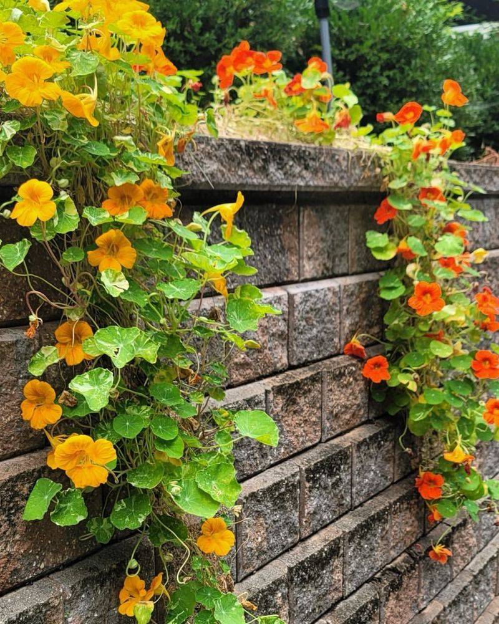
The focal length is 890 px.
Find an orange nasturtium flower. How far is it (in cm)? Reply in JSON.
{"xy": [85, 460], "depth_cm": 83.1}
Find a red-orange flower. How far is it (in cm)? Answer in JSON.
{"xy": [426, 298], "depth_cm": 126.7}
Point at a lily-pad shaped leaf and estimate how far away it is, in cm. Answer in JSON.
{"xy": [219, 483], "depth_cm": 90.0}
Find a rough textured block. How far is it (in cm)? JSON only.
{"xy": [267, 518], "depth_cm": 115.4}
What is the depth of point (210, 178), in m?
1.060
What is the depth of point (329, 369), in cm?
128.6
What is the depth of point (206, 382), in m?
1.003
